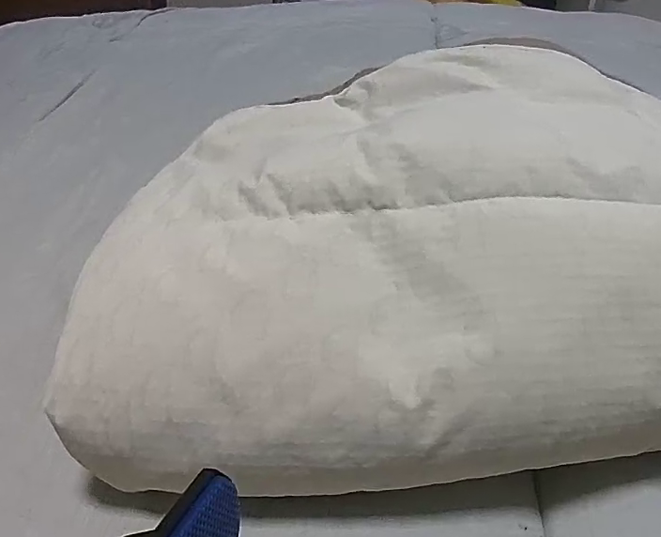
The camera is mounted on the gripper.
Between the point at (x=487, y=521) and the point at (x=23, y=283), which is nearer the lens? Comparing how far the point at (x=23, y=283) and the point at (x=487, y=521) are from the camera, the nearer is the point at (x=487, y=521).
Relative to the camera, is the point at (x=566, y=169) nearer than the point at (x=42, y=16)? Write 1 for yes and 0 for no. 1
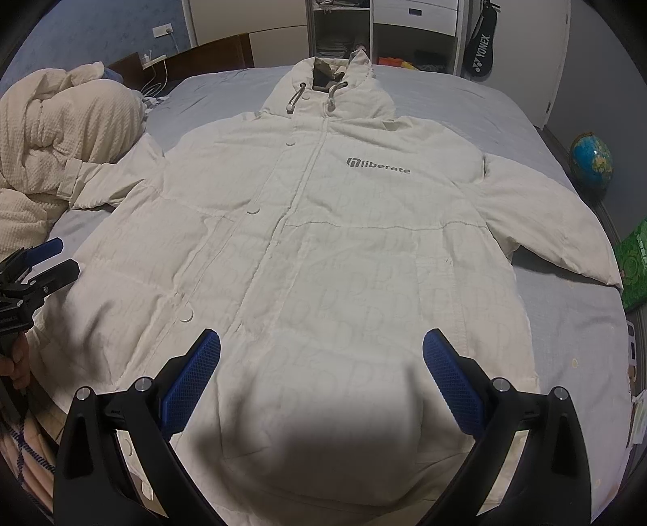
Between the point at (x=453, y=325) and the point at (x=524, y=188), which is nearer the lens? Comparing how far the point at (x=524, y=188) and the point at (x=453, y=325) are from the camera, the nearer is the point at (x=453, y=325).
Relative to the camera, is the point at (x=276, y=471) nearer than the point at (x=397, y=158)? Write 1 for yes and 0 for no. 1
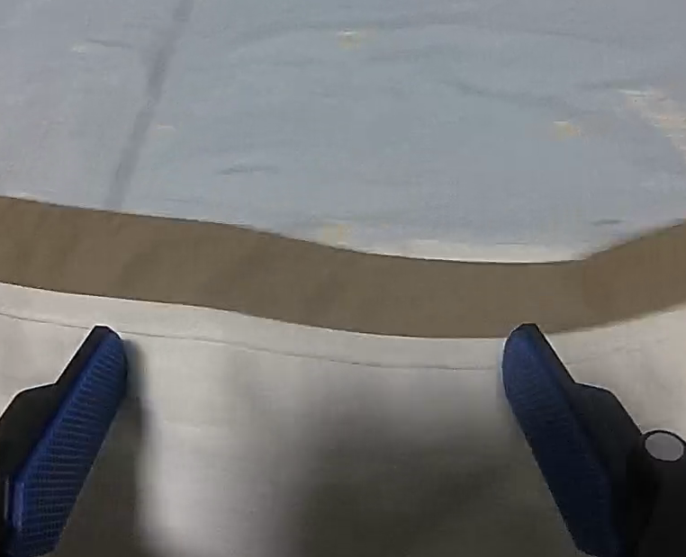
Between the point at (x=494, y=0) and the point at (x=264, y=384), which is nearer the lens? Comparing how far the point at (x=264, y=384) and the point at (x=494, y=0) are from the camera, the nearer is the point at (x=264, y=384).
